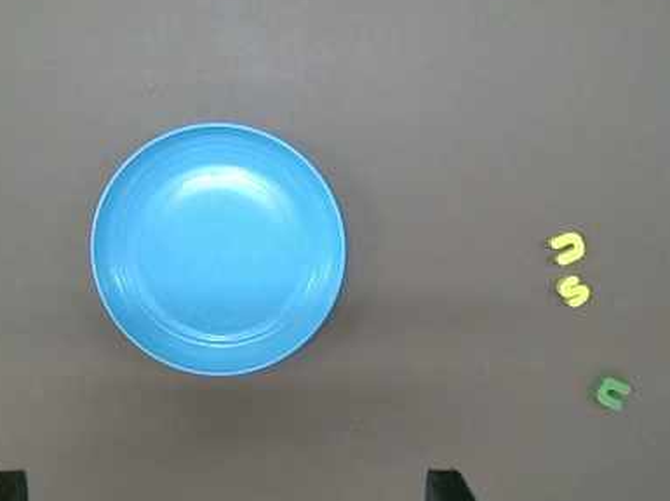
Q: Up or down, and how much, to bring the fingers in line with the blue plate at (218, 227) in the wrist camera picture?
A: 3.2 cm up
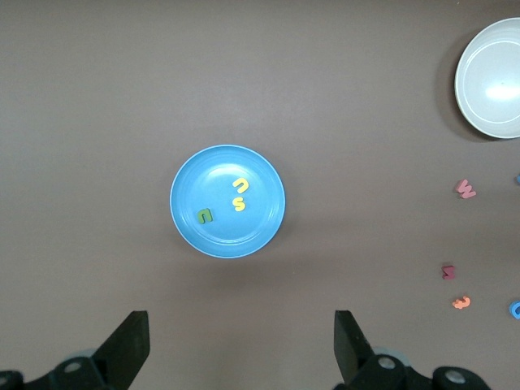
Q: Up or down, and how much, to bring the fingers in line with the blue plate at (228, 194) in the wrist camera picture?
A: 3.4 cm up
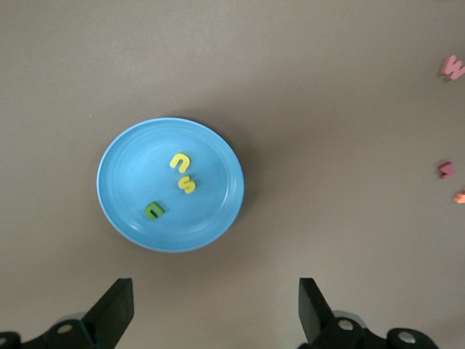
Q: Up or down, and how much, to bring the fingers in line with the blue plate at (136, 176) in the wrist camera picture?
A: 4.4 cm up
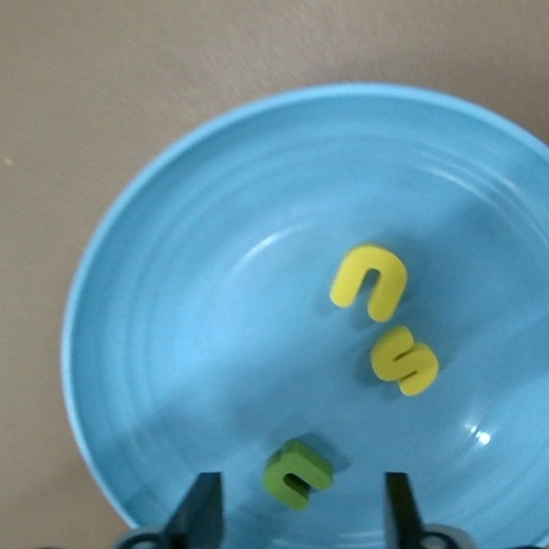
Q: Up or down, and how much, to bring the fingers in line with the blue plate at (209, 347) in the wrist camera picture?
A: 4.5 cm up
